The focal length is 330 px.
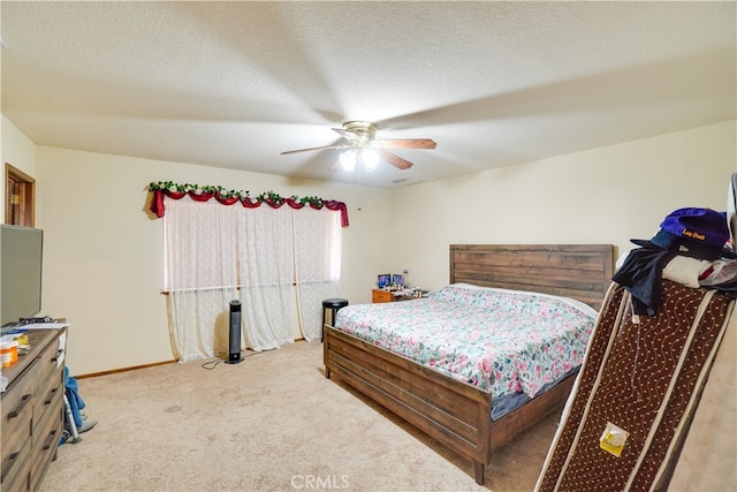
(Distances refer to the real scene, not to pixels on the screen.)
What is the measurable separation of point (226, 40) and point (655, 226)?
3.78 metres

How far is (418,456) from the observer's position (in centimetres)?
228

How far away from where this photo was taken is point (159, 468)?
7.03 ft

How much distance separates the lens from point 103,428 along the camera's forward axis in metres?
2.59

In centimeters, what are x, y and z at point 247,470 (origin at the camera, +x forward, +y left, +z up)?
(213, 79, -146)

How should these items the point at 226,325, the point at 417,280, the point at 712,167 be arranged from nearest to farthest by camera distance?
the point at 712,167 → the point at 226,325 → the point at 417,280

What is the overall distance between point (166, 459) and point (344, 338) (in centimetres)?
165

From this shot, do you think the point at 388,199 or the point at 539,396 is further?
the point at 388,199

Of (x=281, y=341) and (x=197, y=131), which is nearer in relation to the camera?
(x=197, y=131)

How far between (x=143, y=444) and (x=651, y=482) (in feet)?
9.73

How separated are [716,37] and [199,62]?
8.58 ft

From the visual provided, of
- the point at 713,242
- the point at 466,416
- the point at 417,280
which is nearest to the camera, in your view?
the point at 713,242

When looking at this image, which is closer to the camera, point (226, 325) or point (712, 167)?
point (712, 167)

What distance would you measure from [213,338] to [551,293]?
13.7ft

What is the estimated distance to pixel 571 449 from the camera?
133cm

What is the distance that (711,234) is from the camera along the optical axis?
1124 millimetres

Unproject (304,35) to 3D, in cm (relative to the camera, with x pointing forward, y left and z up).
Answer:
(157, 31, 101)

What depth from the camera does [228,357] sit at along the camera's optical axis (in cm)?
415

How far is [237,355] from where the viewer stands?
13.3 feet

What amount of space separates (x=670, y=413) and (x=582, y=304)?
8.24ft

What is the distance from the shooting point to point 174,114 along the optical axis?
2533 millimetres

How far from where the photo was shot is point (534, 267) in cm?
388

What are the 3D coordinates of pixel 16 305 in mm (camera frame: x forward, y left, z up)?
(2021, 2168, -369)
